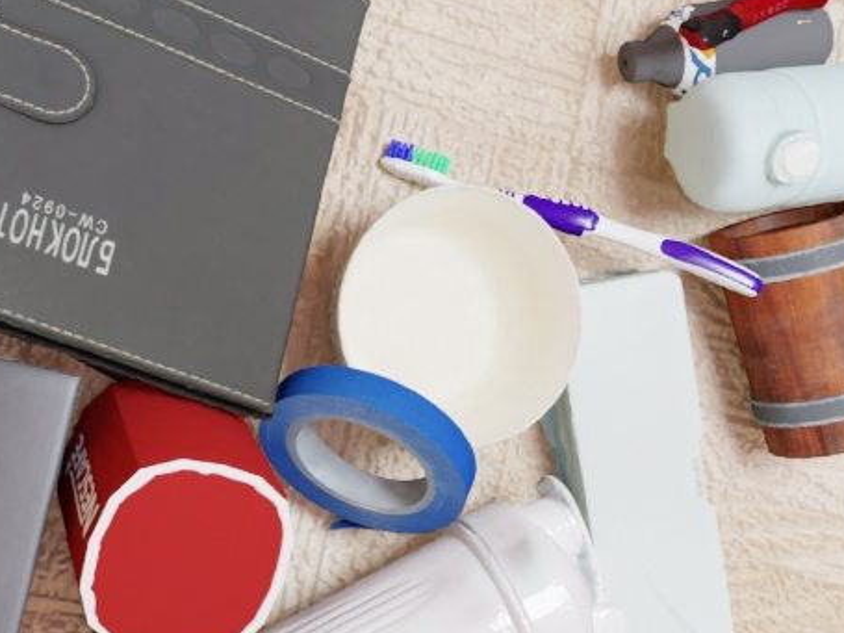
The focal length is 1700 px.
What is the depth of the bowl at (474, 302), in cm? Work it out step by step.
Edge pixels: (355, 242), (569, 377)
True size ≈ 11.4 cm
Size in pixels = √((569 − 355)² + (377 − 242)²) = 253 px
Distance from the camera = focal length × true size ÷ size in pixels = 1700 × 11.4 ÷ 253 = 76.6 cm
